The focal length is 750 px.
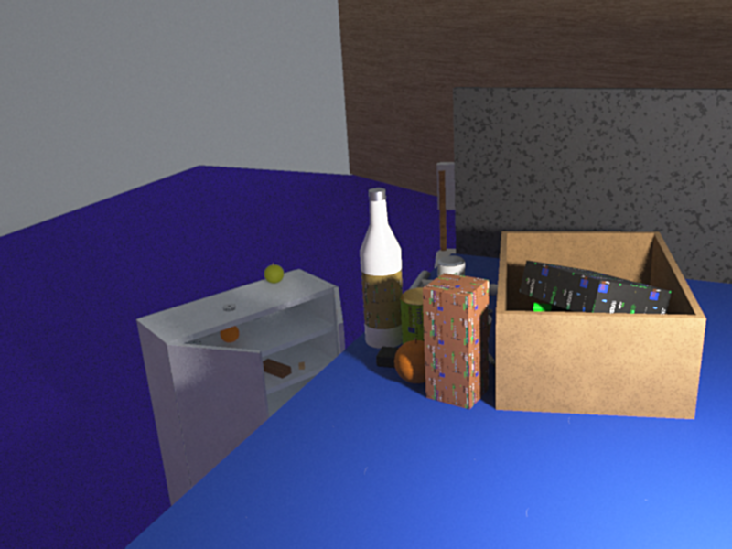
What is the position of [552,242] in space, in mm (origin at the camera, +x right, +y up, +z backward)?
(370, 64, -1491)

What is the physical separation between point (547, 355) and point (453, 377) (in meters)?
0.154

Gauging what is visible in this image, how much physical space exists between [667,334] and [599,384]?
0.128 meters

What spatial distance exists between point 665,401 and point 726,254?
2.175 ft

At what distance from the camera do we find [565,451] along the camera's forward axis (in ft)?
3.590

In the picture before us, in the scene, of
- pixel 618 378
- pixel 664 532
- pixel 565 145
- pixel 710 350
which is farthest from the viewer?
pixel 565 145

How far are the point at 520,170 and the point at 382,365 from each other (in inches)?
27.67

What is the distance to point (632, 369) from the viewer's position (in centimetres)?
114.0

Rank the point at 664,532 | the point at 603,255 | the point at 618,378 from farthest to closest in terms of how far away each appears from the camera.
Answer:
the point at 603,255 > the point at 618,378 > the point at 664,532

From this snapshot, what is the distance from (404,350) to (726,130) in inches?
34.20

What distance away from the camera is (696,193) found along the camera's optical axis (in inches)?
64.95

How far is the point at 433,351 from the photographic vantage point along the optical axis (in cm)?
121.5

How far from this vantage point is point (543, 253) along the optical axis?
4.932 feet

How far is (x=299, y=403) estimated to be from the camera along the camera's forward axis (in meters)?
1.263

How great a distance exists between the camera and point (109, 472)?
106.22 inches

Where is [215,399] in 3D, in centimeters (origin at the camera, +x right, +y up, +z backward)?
(-42.2, -35.0, -210.7)

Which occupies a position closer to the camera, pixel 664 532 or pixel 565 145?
pixel 664 532

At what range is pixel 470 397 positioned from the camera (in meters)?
1.210

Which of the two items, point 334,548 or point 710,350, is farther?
point 710,350

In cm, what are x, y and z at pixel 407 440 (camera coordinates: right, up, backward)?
(6.3, -25.3, -114.4)

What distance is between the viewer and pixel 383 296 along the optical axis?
1397 millimetres

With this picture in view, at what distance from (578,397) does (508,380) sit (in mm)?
112
